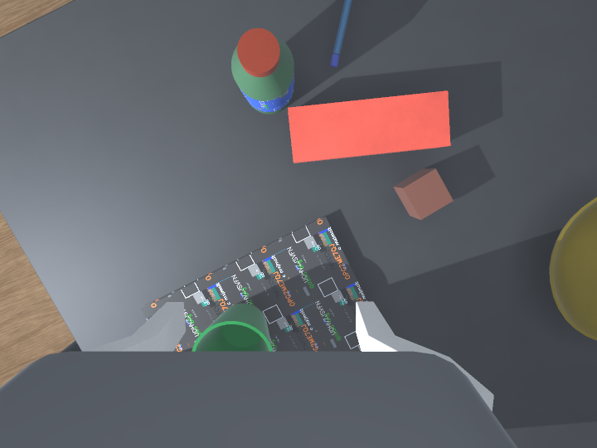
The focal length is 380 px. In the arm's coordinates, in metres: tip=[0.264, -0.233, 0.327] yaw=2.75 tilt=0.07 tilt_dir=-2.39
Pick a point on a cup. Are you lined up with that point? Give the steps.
Cup: pixel (235, 333)
Going straight down, the gripper lands at: (284, 221)
Error right in the image ≈ -0.053 m
Error up in the image ≈ -0.119 m
Image right, in the arm's axes = (cos(yaw), sin(yaw)) = (cos(2.75), sin(2.75)) = (-0.924, 0.382)
Image up, in the arm's axes = (-sin(yaw), cos(yaw)) = (-0.382, -0.924)
Move = error right × image right + error up × image up = -0.053 × (-0.924, 0.382) + (-0.119) × (-0.382, -0.924) = (0.094, 0.090) m
New position = tip + move = (0.264, -0.233) + (0.094, 0.090) = (0.358, -0.143) m
Length of the move = √(0.094² + 0.090²) = 0.130 m
Lined up (within 0.02 m)? 0.130 ≥ 0.02, so no
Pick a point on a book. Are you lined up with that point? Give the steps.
Book: pixel (283, 289)
Going straight down, the gripper lands at: (284, 221)
Error right in the image ≈ -0.001 m
Error up in the image ≈ -0.073 m
Image right, in the arm's axes = (cos(yaw), sin(yaw)) = (cos(2.75), sin(2.75)) = (-0.924, 0.382)
Image up, in the arm's axes = (-sin(yaw), cos(yaw)) = (-0.382, -0.924)
Move = error right × image right + error up × image up = -0.001 × (-0.924, 0.382) + (-0.073) × (-0.382, -0.924) = (0.029, 0.067) m
New position = tip + move = (0.264, -0.233) + (0.029, 0.067) = (0.293, -0.166) m
Length of the move = √(0.029² + 0.067²) = 0.073 m
Lined up (within 0.02 m)? 0.073 ≥ 0.02, so no
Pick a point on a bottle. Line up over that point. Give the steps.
Bottle: pixel (264, 70)
Going straight down, the gripper lands at: (284, 221)
Error right in the image ≈ -0.010 m
Error up in the image ≈ 0.124 m
Image right, in the arm's axes = (cos(yaw), sin(yaw)) = (cos(2.75), sin(2.75)) = (-0.924, 0.382)
Image up, in the arm's axes = (-sin(yaw), cos(yaw)) = (-0.382, -0.924)
Move = error right × image right + error up × image up = -0.010 × (-0.924, 0.382) + 0.124 × (-0.382, -0.924) = (-0.038, -0.118) m
New position = tip + move = (0.264, -0.233) + (-0.038, -0.118) = (0.226, -0.351) m
Length of the move = √((-0.038)² + (-0.118)²) = 0.124 m
Lined up before the move (within 0.02 m)? 0.124 ≥ 0.02, so no
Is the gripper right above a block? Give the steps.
Block: pixel (370, 127)
Going straight down, the gripper lands at: (284, 221)
Error right in the image ≈ 0.083 m
Error up in the image ≈ 0.095 m
Image right, in the arm's axes = (cos(yaw), sin(yaw)) = (cos(2.75), sin(2.75)) = (-0.924, 0.382)
Image up, in the arm's axes = (-sin(yaw), cos(yaw)) = (-0.382, -0.924)
Move = error right × image right + error up × image up = 0.083 × (-0.924, 0.382) + 0.095 × (-0.382, -0.924) = (-0.113, -0.056) m
New position = tip + move = (0.264, -0.233) + (-0.113, -0.056) = (0.151, -0.289) m
Length of the move = √((-0.113)² + (-0.056)²) = 0.126 m
Lined up (within 0.02 m)? 0.126 ≥ 0.02, so no
